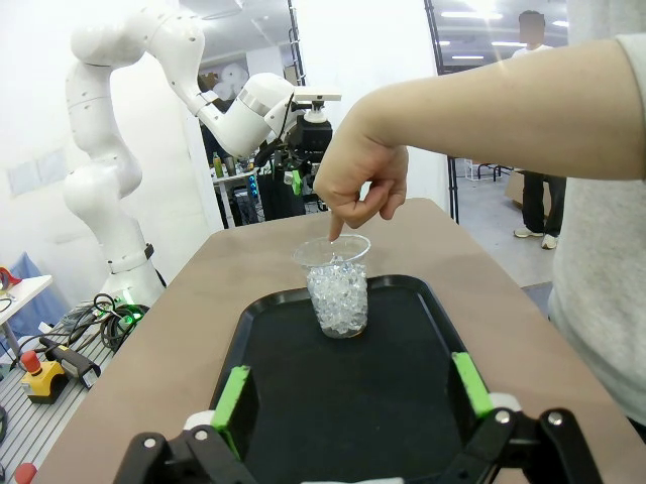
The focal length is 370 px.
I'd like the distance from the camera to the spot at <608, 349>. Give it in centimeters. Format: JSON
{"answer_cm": 29.5}
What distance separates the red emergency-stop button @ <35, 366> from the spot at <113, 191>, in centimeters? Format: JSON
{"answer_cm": 41.5}
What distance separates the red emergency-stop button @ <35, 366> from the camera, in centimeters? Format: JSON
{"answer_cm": 53.4}
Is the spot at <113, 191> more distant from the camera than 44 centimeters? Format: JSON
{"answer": true}
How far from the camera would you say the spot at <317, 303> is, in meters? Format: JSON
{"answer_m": 0.416}
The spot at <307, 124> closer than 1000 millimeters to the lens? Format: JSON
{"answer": true}
